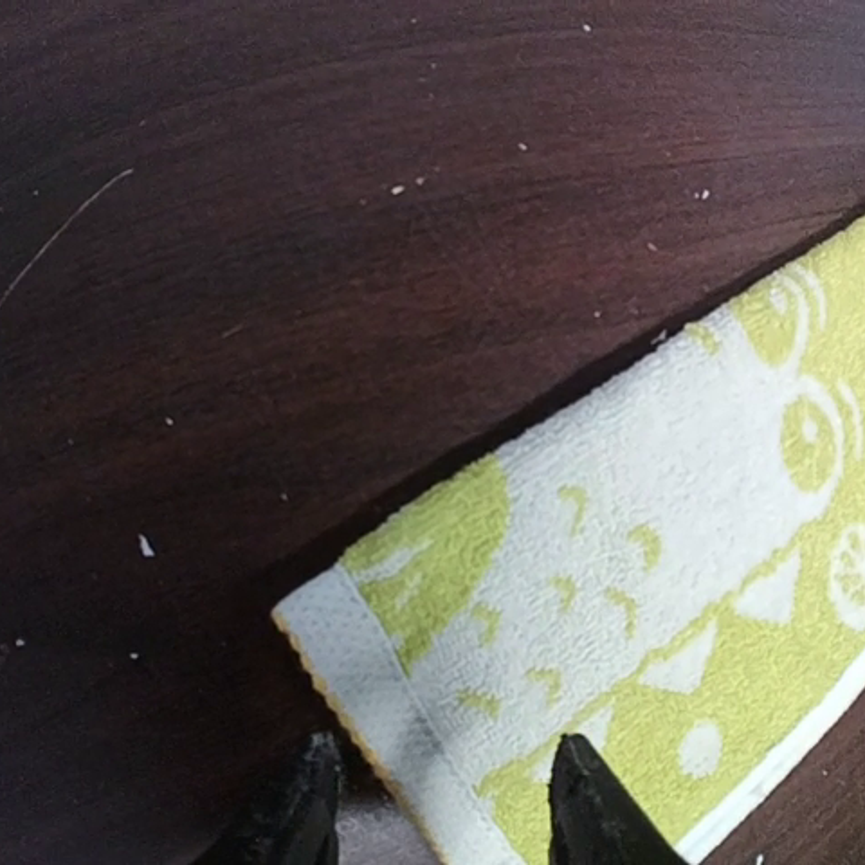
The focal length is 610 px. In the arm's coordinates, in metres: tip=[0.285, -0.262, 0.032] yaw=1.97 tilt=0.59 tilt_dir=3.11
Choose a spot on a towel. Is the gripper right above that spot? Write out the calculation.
Towel: at (674, 577)
Where the gripper would land: (416, 729)
Gap right in the picture ≈ 0.060 m
Gap up in the picture ≈ 0.028 m
Picture right, in the arm's axes = (cos(yaw), sin(yaw)) = (cos(1.97), sin(1.97)) = (-0.389, 0.921)
Picture up, in the arm's axes = (-sin(yaw), cos(yaw)) = (-0.921, -0.389)
Move = gap right × picture right + gap up × picture up = 0.060 × (-0.389, 0.921) + 0.028 × (-0.921, -0.389) = (-0.049, 0.044) m
Goal = tip + move = (0.285, -0.262) + (-0.049, 0.044) = (0.236, -0.218) m
Distance to move = √((-0.049)² + 0.044²) = 0.066 m
Lined up (within 0.02 m)? 0.066 ≥ 0.02, so no
